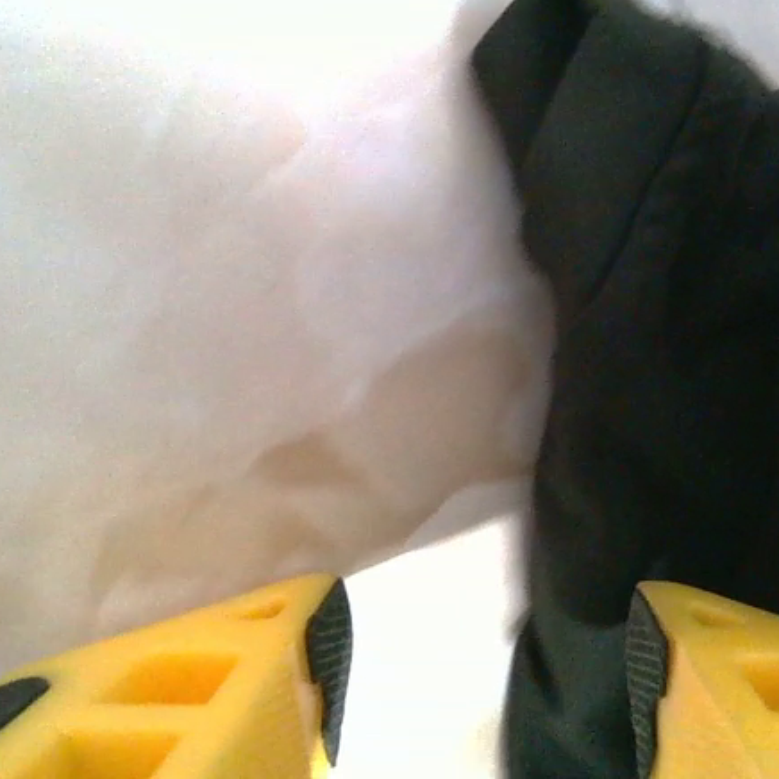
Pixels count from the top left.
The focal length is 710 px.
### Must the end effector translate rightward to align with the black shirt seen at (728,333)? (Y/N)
Y

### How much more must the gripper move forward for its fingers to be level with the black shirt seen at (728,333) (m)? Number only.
0.016

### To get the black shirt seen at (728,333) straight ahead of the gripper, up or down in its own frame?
up

